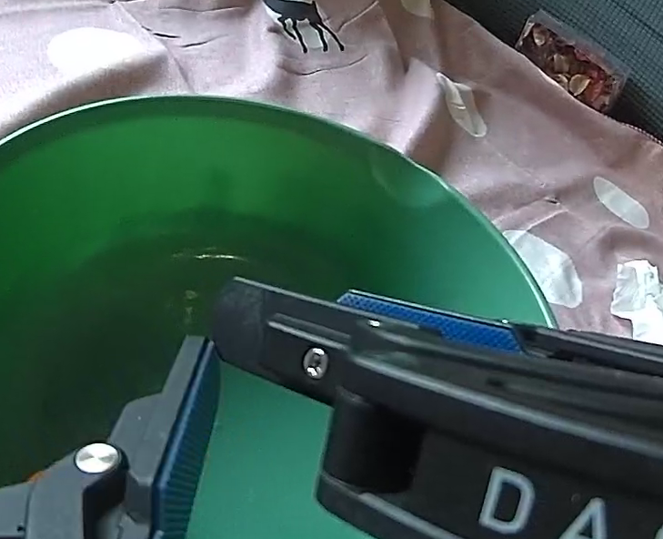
In this image, which is closer: the point at <119, 476> or the point at <517, 166>? Answer in a sentence.
=> The nearer one is the point at <119, 476>.
What is the depth value of the point at <637, 267>? Tell me briefly.
=> About 34.9 cm.
Tell me how far into the scene the point at <422, 38> sits, measured from the camera. Tell me briefly.
=> About 52.5 cm.
Range to the point at <133, 523>? Answer in a sentence.
=> I'd say 7.3 cm.
Which one is farther, camera-wise: the point at <65, 37> or the point at <627, 23>? Answer in a sentence.
=> The point at <627, 23> is farther.
Could you tell me how far apart the point at <422, 38> and the point at <627, 23> really are? Tell me briefly.
=> Straight line: 24.4 cm.
